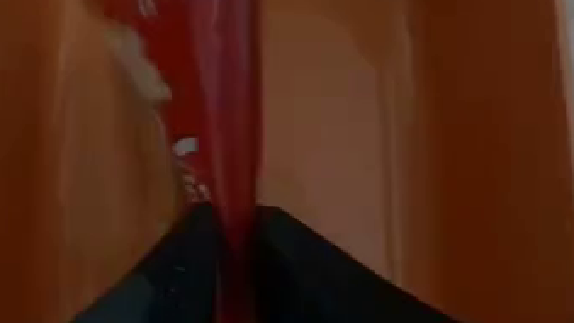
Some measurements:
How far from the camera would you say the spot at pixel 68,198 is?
20.8cm.
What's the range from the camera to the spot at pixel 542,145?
16.1cm.
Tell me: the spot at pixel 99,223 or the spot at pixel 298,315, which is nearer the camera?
The spot at pixel 298,315.
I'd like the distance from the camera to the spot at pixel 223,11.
11.6cm.
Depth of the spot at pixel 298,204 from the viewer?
21.4cm.
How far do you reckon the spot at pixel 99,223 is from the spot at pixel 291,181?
7.6cm.
